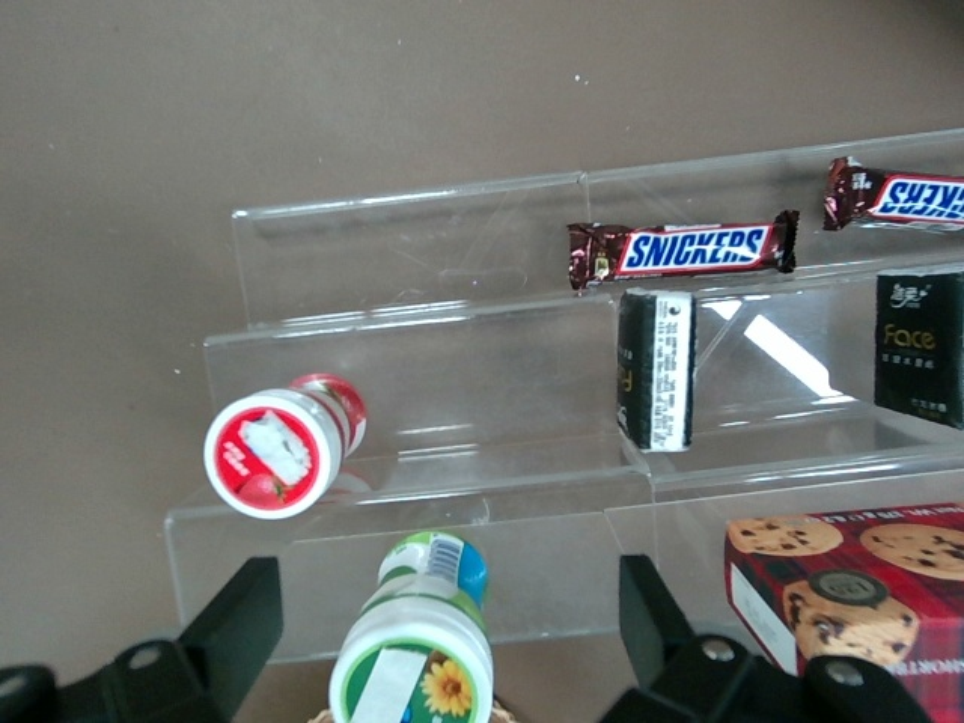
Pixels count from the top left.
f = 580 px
Query: gripper-frame offset to the cookie box near (862, 583) (centimetres)? Count right and down and forward as positive.
Result: [+14.3, +3.2, +4.8]
